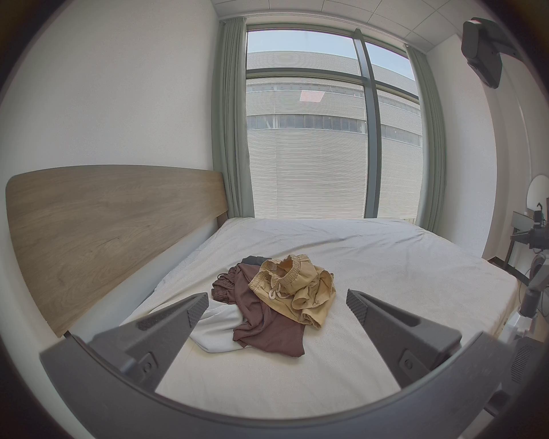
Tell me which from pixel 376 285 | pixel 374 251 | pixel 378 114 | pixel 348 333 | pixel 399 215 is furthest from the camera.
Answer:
pixel 399 215

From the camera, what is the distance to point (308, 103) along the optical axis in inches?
52.88

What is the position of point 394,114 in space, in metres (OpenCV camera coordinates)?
(1.451, -1.271, 1.234)

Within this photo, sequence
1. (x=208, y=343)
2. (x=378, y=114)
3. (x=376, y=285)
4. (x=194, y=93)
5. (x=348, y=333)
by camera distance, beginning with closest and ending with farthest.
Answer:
(x=208, y=343) → (x=348, y=333) → (x=376, y=285) → (x=194, y=93) → (x=378, y=114)

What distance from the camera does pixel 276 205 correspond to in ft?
5.27

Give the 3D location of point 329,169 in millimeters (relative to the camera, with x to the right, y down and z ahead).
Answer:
(602, -549, 1514)

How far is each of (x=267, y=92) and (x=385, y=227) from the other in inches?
72.31

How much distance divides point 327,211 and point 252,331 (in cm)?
151.8

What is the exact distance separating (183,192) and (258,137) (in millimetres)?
1046

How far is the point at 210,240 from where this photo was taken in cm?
94.0

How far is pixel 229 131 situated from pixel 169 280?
1308 mm

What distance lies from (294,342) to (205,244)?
31.61 inches

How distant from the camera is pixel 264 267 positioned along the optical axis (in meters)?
0.57

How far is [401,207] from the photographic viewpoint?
147.3cm

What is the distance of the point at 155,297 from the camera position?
1.323 ft

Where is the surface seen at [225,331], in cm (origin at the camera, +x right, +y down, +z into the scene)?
(-12.3, 28.3, 31.1)

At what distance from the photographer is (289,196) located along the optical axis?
1586mm

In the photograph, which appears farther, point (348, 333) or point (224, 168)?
point (224, 168)

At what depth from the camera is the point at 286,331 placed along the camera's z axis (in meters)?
0.33

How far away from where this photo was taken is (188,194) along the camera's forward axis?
0.82m

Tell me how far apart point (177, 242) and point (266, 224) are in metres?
0.73

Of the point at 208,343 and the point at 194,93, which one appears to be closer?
the point at 208,343

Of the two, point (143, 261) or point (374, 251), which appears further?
point (374, 251)
